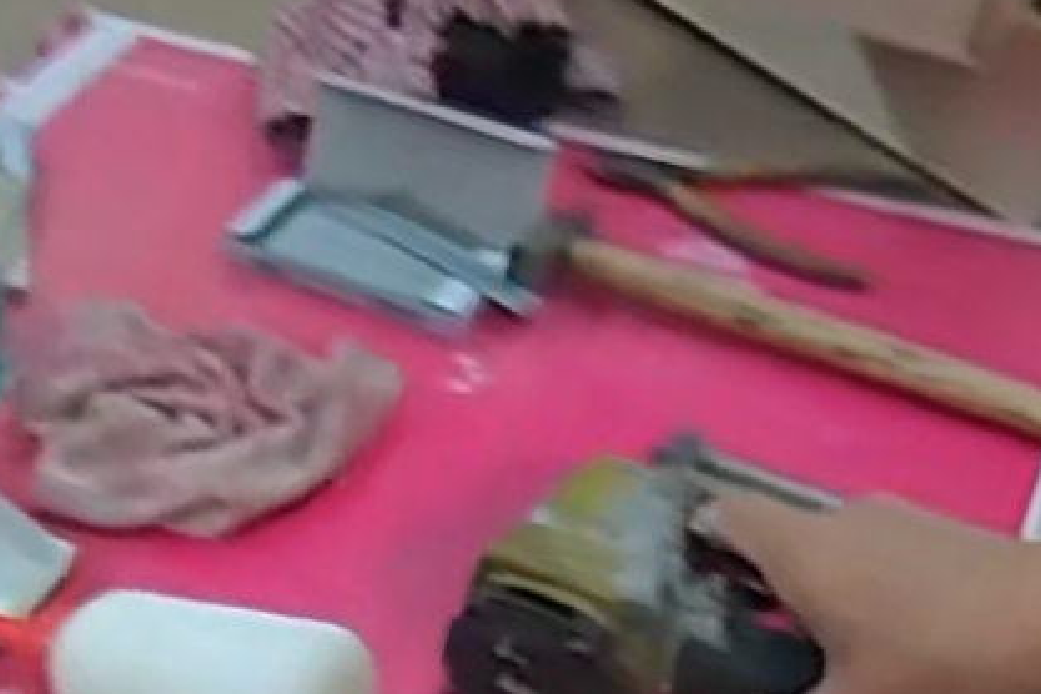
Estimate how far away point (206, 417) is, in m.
0.697
